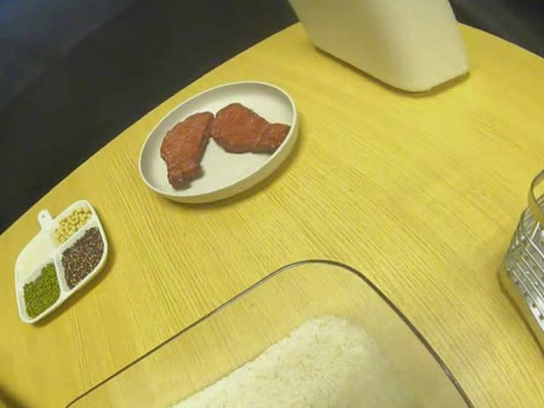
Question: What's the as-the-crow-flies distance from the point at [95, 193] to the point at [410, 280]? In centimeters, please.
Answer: 43.3 cm

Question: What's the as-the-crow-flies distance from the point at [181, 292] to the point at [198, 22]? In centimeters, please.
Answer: 57.5 cm

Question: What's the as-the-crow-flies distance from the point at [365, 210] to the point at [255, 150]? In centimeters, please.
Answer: 14.3 cm

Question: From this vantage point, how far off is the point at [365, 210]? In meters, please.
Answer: 0.321 m

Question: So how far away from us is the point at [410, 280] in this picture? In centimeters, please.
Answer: 26.7 cm

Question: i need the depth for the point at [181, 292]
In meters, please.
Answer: 0.329 m

